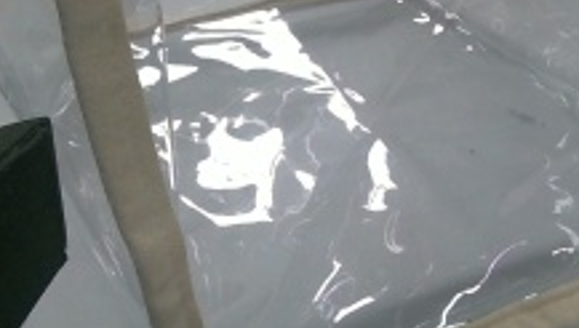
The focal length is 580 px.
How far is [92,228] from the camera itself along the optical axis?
0.203 metres

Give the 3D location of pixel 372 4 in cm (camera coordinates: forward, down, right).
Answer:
(35.8, -10.0, 5.2)

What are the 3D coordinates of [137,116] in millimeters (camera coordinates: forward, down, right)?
(106, -9, -28)

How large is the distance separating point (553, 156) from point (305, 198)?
0.103 metres

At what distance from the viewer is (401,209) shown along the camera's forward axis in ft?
0.686

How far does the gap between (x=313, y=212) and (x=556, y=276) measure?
82mm

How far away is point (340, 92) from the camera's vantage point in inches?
10.76

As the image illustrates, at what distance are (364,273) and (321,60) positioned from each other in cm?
14.3

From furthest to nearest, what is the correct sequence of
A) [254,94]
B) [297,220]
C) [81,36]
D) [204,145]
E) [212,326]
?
1. [254,94]
2. [204,145]
3. [297,220]
4. [212,326]
5. [81,36]

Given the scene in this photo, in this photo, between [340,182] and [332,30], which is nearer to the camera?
[340,182]

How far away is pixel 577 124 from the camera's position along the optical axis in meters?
0.252

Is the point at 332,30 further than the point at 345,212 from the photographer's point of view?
Yes

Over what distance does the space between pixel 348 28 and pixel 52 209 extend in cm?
26.7

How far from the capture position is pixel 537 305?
0.165m

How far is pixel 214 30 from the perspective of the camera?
32.7 cm

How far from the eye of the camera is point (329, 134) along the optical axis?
0.246 m

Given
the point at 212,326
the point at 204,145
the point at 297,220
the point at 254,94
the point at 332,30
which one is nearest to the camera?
the point at 212,326

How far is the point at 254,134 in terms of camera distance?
247 millimetres

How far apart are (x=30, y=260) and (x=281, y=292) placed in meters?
0.109

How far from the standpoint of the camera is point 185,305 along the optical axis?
121 mm

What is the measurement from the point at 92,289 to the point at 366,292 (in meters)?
0.088

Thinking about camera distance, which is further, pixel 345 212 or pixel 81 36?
pixel 345 212

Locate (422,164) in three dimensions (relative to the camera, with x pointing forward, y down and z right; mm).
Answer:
(229, 0, 53)
